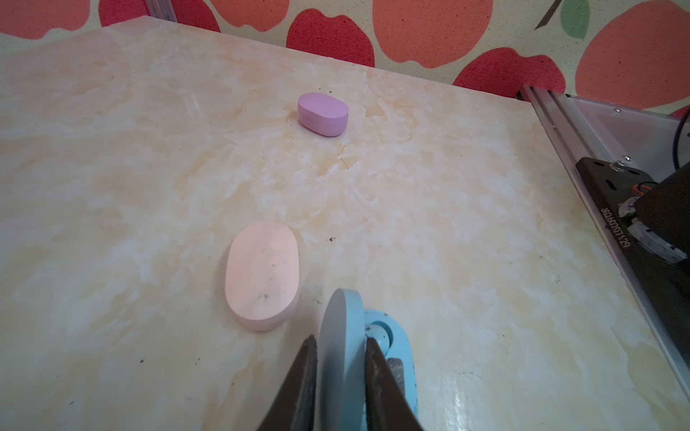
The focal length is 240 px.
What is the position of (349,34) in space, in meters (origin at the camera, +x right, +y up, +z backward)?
(0.018, 0.306, -0.447)

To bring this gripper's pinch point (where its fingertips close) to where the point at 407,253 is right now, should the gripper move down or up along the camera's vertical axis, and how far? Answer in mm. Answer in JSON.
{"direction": "up", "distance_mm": 21}

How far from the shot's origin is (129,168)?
20.9cm

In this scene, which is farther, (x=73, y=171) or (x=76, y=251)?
(x=73, y=171)

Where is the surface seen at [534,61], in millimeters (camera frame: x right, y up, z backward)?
(320, 231, -397)

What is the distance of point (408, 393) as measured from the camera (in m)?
0.10

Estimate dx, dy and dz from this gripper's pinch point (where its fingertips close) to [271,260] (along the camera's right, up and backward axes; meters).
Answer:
(-0.040, 0.024, -0.044)

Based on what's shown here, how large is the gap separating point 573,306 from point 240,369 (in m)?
0.22

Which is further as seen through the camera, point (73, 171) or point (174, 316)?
point (73, 171)

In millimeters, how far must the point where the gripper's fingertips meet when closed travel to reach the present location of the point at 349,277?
70

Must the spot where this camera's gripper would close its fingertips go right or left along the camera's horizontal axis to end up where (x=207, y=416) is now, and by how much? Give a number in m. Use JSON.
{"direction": "left", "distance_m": 0.063}

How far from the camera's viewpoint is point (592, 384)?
5.44 inches

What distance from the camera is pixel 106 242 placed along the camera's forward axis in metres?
0.16

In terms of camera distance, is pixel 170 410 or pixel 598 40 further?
pixel 598 40

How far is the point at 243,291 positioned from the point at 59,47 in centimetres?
48.5

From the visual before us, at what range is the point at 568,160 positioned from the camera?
0.937 feet

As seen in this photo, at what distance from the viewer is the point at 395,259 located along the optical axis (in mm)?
177

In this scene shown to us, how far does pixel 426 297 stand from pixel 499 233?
3.73 inches

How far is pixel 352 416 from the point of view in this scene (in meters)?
0.07

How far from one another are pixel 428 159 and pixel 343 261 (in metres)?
0.15

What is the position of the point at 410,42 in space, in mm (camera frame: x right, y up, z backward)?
(124, 280, -427)

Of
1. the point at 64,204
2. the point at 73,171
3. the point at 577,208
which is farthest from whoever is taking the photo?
the point at 577,208

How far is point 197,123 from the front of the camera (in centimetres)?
26.1

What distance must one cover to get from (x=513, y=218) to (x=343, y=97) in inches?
9.56

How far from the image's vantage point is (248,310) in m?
0.12

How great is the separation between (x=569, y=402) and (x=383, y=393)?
14.0cm

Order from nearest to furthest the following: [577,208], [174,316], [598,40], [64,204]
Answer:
[174,316] < [64,204] < [577,208] < [598,40]
